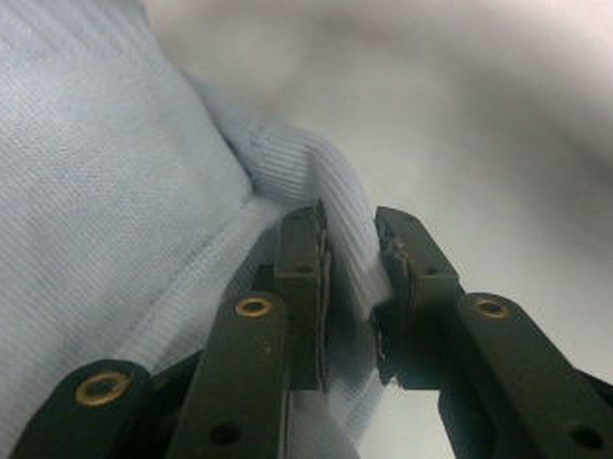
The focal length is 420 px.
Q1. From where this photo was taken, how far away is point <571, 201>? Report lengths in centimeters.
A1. approximately 16.1 centimeters

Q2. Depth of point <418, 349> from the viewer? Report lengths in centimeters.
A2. approximately 7.9 centimeters

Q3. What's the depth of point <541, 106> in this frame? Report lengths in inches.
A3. approximately 7.0 inches

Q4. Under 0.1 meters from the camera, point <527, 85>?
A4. nope

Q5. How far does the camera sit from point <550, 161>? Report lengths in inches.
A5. approximately 6.6 inches

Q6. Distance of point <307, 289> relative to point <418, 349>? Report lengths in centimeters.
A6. approximately 2.4 centimeters

